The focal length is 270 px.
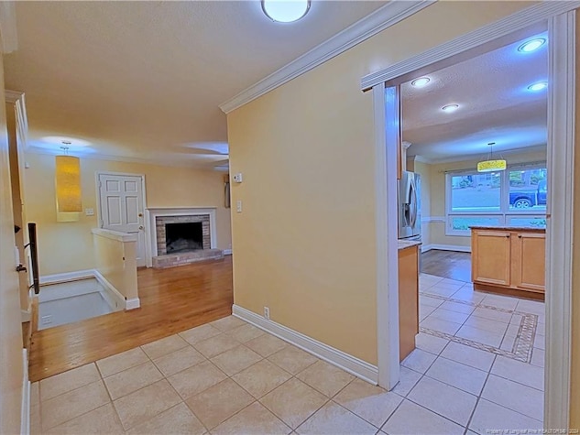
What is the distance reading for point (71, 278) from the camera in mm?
5097

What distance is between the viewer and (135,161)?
5.75 m

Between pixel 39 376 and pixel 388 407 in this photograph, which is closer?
pixel 388 407

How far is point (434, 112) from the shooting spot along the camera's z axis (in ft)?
11.0

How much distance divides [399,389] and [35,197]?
6.08 meters

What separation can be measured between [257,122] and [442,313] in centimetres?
280

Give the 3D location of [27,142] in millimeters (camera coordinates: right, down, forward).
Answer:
(-3939, -1131, 4154)

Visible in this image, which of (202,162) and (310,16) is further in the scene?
(202,162)

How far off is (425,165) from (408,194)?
317cm

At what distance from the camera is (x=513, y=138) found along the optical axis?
4.90m

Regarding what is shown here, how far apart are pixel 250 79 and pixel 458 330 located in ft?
9.78

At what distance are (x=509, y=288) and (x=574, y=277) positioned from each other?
9.60 ft

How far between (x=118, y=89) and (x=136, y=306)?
96.4 inches

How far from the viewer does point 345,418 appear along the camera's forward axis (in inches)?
60.7

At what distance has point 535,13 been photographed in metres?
1.17

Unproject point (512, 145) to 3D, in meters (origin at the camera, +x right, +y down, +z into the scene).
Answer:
(4.47, -1.45, 5.48)

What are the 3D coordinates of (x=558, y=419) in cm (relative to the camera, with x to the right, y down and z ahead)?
(115, 87, 117)

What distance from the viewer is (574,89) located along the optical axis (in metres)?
1.09

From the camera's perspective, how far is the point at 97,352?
2.34 m

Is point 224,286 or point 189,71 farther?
point 224,286

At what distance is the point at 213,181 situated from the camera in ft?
23.3

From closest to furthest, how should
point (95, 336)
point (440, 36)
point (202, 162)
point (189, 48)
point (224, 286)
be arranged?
1. point (440, 36)
2. point (189, 48)
3. point (95, 336)
4. point (224, 286)
5. point (202, 162)

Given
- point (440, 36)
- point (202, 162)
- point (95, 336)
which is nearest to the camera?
point (440, 36)
